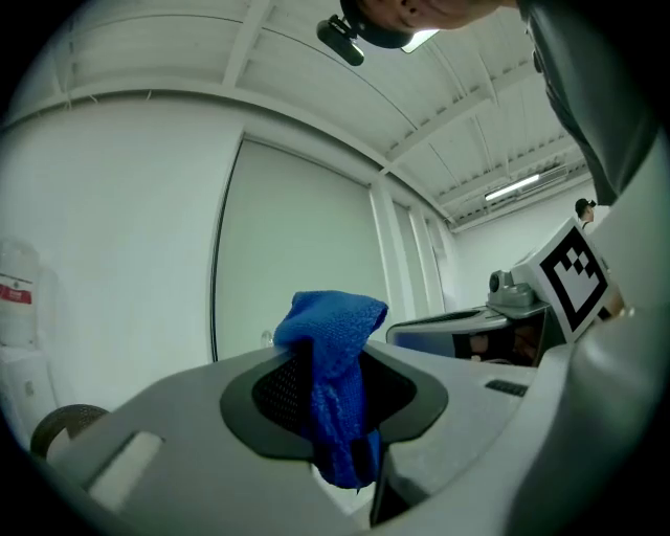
point 224,316 or point 284,175 farther away: Point 284,175.
dist point 199,299 to point 284,175: 1.1 m.
closest to lens, point 199,299 or point 348,210: Point 199,299.
point 340,232 distance from viewpoint: 1.4 m.
camera range to point 389,200: 1.9 m.
point 380,177 depth from viewpoint: 1.9 m.
